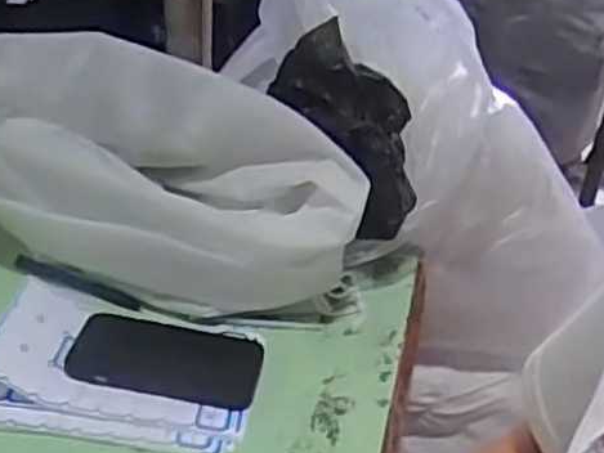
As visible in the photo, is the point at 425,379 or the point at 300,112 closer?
the point at 300,112

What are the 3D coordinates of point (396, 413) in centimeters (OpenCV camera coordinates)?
(7.1, 14.3, 65.8)

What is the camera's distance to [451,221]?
815 mm

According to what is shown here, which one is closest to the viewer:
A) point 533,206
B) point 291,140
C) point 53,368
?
point 53,368

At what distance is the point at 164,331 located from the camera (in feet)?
2.26

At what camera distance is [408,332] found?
744 millimetres

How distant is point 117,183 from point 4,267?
174 millimetres

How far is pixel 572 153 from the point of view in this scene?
236.1 cm

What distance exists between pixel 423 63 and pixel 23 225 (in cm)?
41.0

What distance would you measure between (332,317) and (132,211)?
195mm

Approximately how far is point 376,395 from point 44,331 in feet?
0.87

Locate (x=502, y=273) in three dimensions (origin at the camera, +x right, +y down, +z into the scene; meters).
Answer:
(0.197, 0.047, 0.865)

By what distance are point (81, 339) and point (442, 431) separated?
43.5 cm

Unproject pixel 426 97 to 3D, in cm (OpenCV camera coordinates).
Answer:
(11.8, -12.3, 83.3)

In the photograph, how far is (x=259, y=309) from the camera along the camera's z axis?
71.6cm

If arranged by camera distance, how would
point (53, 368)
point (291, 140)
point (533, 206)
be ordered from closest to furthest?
point (53, 368) → point (291, 140) → point (533, 206)

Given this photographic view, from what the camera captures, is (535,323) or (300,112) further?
(535,323)

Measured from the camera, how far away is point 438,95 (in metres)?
0.84

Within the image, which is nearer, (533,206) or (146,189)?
(146,189)

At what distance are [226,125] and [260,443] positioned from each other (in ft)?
0.94

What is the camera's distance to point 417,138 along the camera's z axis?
0.82 metres

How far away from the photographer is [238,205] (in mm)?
770

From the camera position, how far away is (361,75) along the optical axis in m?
0.79
